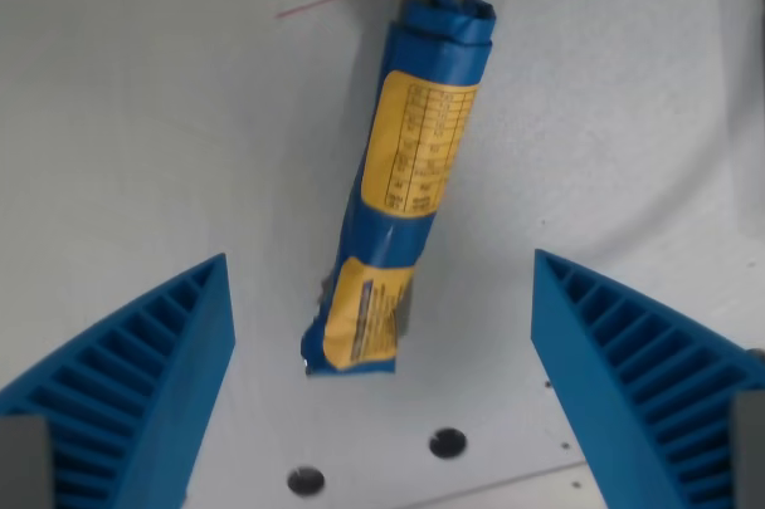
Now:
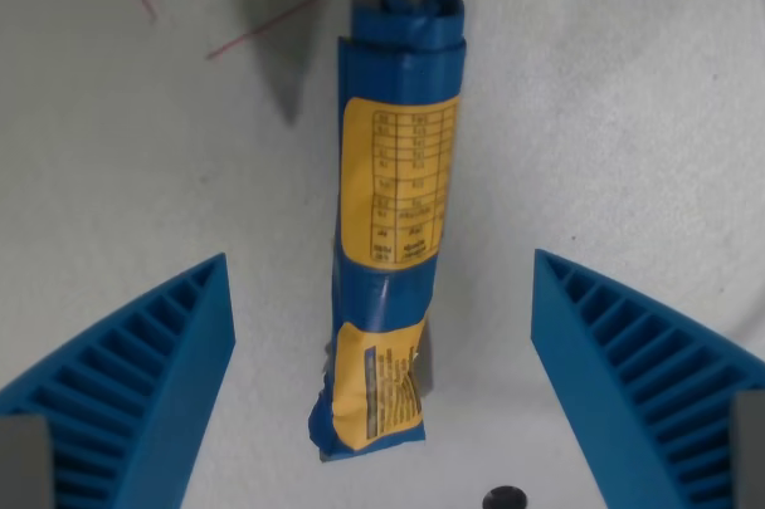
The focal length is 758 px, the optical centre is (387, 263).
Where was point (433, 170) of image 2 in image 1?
[448, 140]
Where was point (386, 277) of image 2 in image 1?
[394, 222]
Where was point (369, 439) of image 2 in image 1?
[351, 360]
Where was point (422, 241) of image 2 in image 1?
[428, 198]
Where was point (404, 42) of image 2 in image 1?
[446, 32]
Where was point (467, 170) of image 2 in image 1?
[469, 150]
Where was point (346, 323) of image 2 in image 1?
[351, 257]
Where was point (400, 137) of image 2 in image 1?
[428, 108]
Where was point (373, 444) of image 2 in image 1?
[353, 366]
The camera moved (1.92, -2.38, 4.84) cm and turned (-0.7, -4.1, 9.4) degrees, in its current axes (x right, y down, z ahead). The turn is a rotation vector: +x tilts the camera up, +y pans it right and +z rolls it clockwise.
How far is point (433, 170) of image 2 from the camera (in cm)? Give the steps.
Same point in image 1: (448, 140)
Lens distortion: small
Without the rotation = (448, 140) rotated by (0.7, 4.1, -9.4) degrees = (481, 117)
Disparity in y = 117 - 170 = -53 px
Pixels from centre = 117 - 263 = -146 px
Depth = (focal length * move down - pixels from centre * move ahead) / disparity = (758 * (-2.38) - (-146) * 4.84) / (-53) = (-1804.04 - (-706.64)) / (-53) = -1097.4 / (-53) = 20.7 cm
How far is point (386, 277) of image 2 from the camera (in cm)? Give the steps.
Same point in image 1: (394, 222)
Lens distortion: small
Without the rotation = (394, 222) rotated by (0.7, 4.1, -9.4) degrees = (441, 208)
Disparity in y = 208 - 277 = -69 px
Pixels from centre = 208 - 263 = -55 px
Depth = (focal length * move down - pixels from centre * move ahead) / disparity = (758 * (-2.38) - (-55) * 4.84) / (-69) = (-1804.04 - (-266.2)) / (-69) = -1537.84 / (-69) = 22.3 cm
